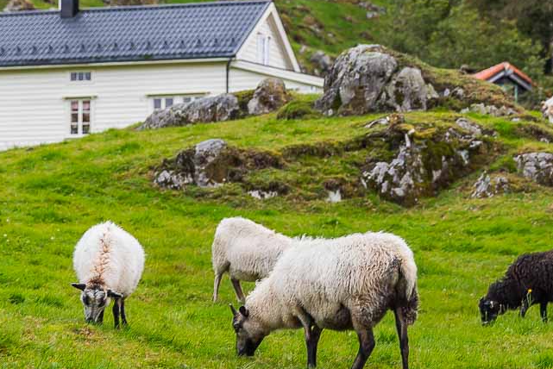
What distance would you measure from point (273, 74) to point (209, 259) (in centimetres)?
2965

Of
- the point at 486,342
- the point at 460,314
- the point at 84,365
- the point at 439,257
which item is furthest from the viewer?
the point at 439,257

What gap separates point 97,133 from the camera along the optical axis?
41340 millimetres

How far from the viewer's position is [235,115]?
126 feet

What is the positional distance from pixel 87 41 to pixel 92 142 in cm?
1587

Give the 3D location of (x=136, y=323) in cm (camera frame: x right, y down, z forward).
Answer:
(-217, 217, 1460)

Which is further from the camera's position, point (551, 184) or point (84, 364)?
point (551, 184)

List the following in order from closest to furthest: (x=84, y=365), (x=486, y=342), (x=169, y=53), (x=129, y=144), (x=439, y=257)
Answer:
(x=84, y=365) → (x=486, y=342) → (x=439, y=257) → (x=129, y=144) → (x=169, y=53)

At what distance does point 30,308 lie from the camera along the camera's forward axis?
51.5 feet

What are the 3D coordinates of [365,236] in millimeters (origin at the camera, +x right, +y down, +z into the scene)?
(1200, 704, 12509)

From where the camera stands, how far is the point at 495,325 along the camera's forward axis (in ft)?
53.5

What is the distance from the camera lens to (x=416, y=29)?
64272 mm

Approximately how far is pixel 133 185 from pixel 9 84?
76.5 feet

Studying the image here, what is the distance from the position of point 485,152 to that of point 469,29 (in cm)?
3157

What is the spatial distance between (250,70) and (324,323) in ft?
118

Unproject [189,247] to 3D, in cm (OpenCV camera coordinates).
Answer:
(-208, 152, 2239)

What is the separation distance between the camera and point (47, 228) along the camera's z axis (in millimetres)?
23491

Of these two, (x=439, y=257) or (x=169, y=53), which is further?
(x=169, y=53)

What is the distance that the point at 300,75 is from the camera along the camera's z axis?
168ft

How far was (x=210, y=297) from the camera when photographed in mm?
18691

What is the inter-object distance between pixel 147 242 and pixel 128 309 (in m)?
6.45

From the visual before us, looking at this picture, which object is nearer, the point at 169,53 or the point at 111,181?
the point at 111,181

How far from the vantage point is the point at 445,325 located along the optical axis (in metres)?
16.4
